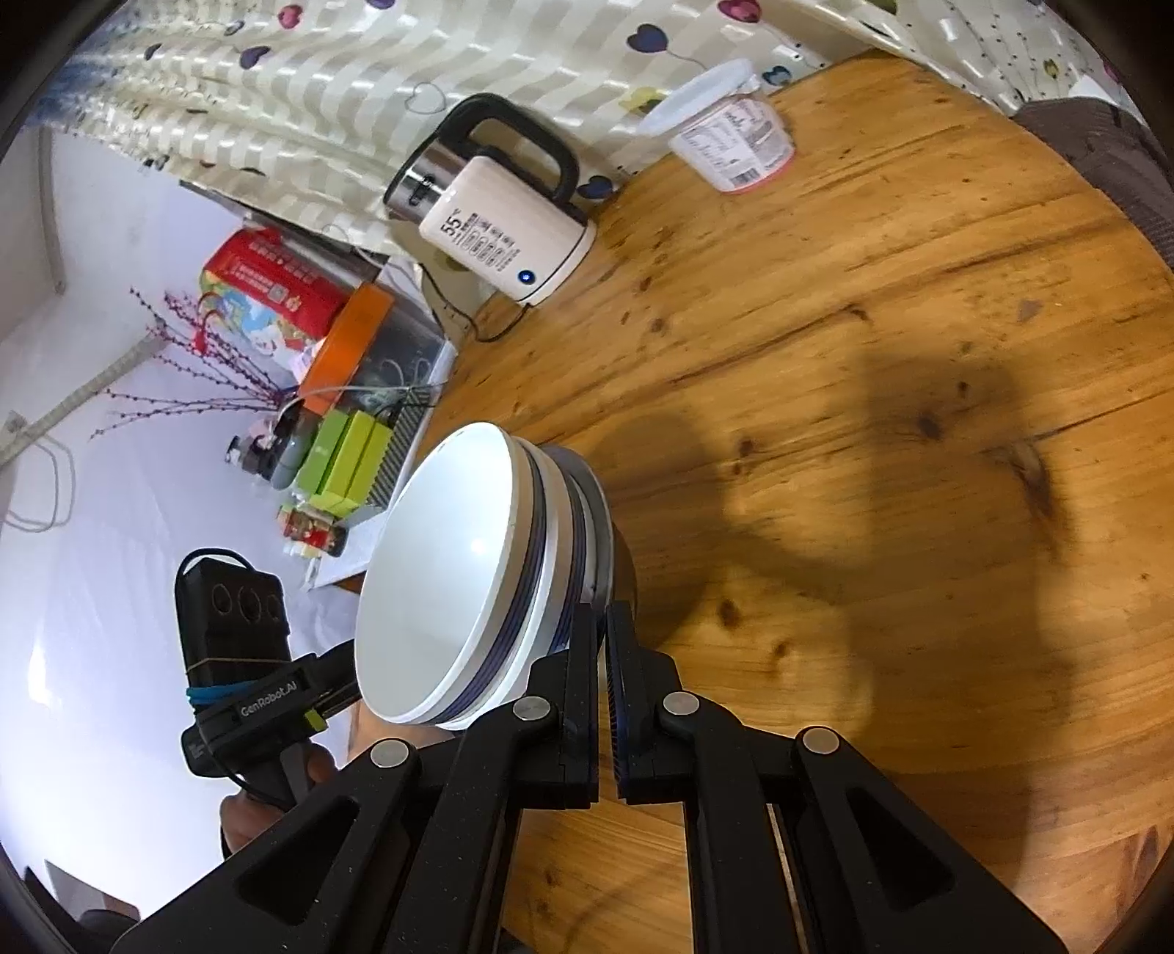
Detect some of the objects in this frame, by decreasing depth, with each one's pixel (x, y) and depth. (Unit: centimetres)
- small glass jar: [298, 526]; 78.7 cm
- orange box: [354, 329]; 68.8 cm
- red gift bag: [255, 263]; 58.3 cm
- white electric kettle: [467, 198]; 39.7 cm

